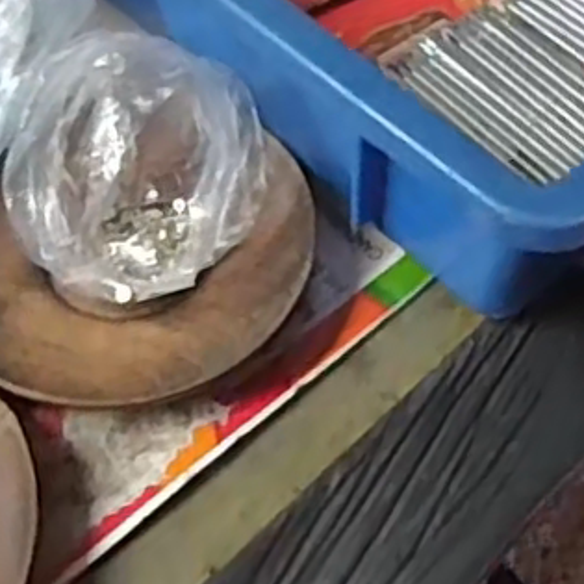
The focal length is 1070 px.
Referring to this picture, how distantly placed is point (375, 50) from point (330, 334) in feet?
0.376

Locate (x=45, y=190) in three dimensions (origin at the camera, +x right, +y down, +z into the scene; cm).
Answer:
(-7.4, -3.2, 33.4)

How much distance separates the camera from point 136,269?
333 mm

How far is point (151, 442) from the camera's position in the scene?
32.1cm

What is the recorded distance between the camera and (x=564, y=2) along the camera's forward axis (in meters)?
0.405

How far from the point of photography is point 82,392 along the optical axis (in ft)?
1.046

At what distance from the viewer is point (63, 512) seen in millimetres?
314

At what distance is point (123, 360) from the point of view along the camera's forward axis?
1.071ft

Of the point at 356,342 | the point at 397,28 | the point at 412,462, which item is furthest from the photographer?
the point at 397,28

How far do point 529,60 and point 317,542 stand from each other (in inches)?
7.63

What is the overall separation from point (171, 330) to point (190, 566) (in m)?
0.067

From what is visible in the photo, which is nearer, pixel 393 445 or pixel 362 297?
pixel 393 445

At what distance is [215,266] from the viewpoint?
34.4 cm

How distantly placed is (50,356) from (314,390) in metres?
0.078

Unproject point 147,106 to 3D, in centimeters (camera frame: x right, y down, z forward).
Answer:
(-4.5, -5.8, 33.7)

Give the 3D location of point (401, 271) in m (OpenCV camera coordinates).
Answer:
(0.036, -0.007, 0.350)

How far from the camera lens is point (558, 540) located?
0.977 metres

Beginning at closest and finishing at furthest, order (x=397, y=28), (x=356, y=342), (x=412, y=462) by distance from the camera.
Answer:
(x=412, y=462), (x=356, y=342), (x=397, y=28)

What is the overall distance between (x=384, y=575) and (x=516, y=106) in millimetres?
169

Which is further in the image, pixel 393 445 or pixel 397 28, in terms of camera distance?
pixel 397 28

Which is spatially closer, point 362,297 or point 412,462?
point 412,462

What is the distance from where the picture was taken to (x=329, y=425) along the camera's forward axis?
0.325m

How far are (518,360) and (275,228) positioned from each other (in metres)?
0.088
